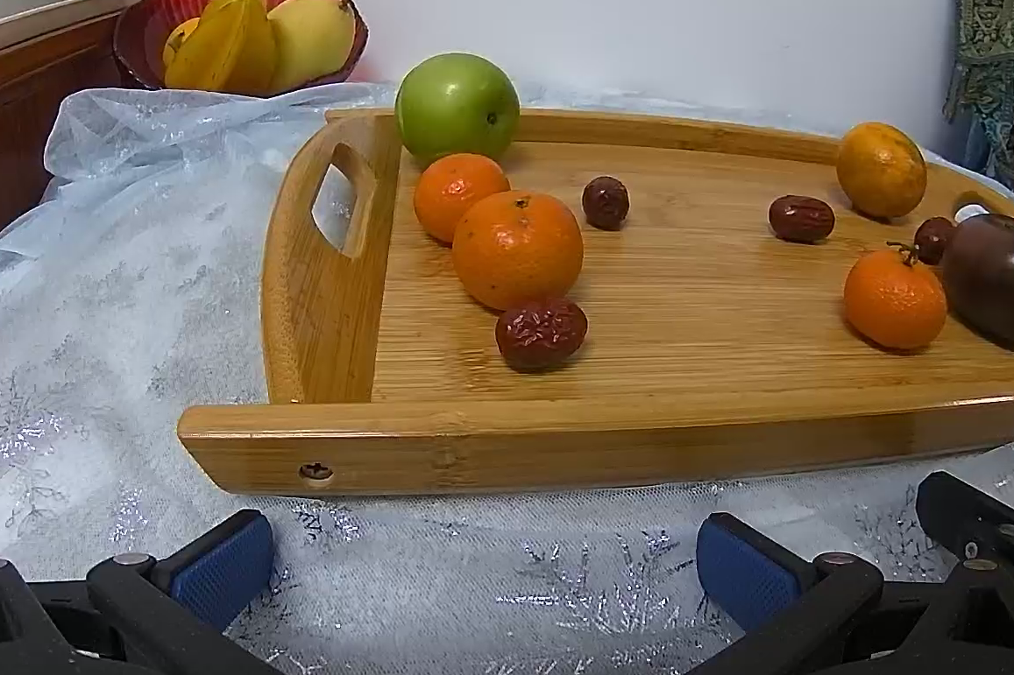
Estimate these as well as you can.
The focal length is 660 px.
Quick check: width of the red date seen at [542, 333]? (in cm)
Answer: 1.9 cm
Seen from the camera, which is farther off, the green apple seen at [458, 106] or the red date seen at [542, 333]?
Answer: the green apple
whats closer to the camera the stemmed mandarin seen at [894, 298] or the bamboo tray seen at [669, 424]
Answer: the bamboo tray
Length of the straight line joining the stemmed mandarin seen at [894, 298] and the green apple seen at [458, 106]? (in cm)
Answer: 19.5 cm
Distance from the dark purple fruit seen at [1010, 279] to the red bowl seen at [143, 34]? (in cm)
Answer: 61.4 cm
